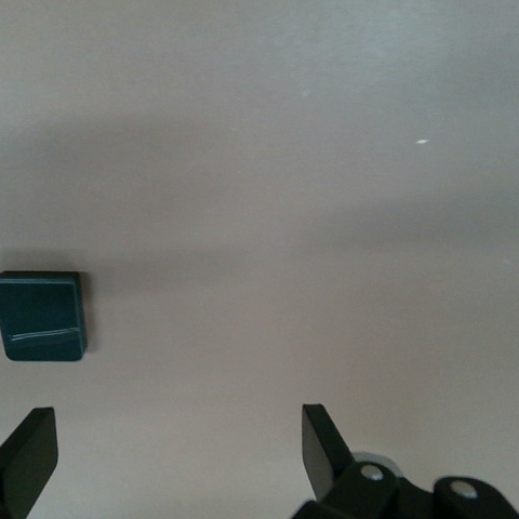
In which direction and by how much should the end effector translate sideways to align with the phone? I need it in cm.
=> left by 13.0 cm
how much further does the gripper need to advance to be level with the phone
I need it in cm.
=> about 19.6 cm
